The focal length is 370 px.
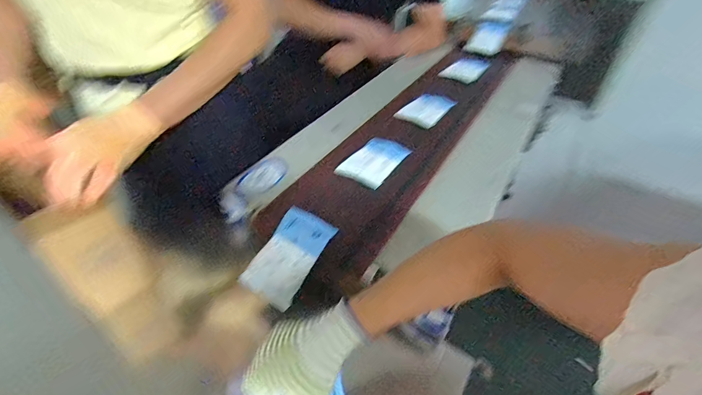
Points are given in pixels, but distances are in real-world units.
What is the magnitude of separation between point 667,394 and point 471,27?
3.964 ft

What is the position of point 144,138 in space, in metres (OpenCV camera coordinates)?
(-0.284, -0.080, 0.504)

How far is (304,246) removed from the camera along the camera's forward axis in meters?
0.54

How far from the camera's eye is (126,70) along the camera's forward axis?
1.839 ft

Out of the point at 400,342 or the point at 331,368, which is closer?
the point at 331,368

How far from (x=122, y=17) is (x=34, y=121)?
21.4cm

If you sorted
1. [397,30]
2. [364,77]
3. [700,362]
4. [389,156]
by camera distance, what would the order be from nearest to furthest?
[700,362] → [389,156] → [397,30] → [364,77]

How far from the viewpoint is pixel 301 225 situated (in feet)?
1.80

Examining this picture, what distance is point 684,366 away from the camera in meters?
0.19

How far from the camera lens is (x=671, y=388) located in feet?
0.63

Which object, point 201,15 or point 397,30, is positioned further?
point 397,30

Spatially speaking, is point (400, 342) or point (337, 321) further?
point (400, 342)

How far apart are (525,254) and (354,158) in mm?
403

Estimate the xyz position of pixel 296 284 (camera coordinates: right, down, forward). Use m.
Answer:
(-0.077, 0.124, 0.520)

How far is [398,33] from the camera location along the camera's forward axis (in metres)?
1.10

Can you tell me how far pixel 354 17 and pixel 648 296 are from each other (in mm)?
1118

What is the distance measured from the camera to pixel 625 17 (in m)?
0.51

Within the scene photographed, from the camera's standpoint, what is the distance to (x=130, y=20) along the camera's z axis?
1.707 feet

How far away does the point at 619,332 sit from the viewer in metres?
0.23

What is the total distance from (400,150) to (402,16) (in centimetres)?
55.5

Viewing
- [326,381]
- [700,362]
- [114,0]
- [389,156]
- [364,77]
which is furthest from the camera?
[364,77]

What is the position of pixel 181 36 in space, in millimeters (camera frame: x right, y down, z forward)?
(-254, -242, 548)

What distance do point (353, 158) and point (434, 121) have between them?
0.25 metres
